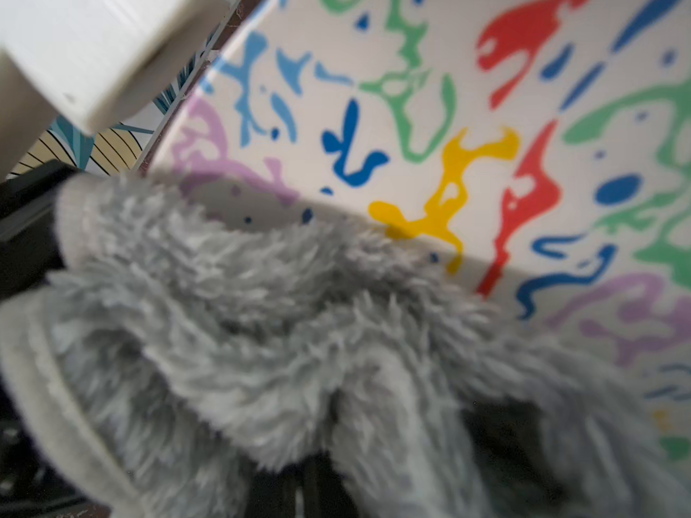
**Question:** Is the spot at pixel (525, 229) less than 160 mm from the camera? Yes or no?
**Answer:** yes

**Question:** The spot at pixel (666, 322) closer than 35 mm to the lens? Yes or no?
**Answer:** no

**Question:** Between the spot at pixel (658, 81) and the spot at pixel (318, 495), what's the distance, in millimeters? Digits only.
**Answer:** 82

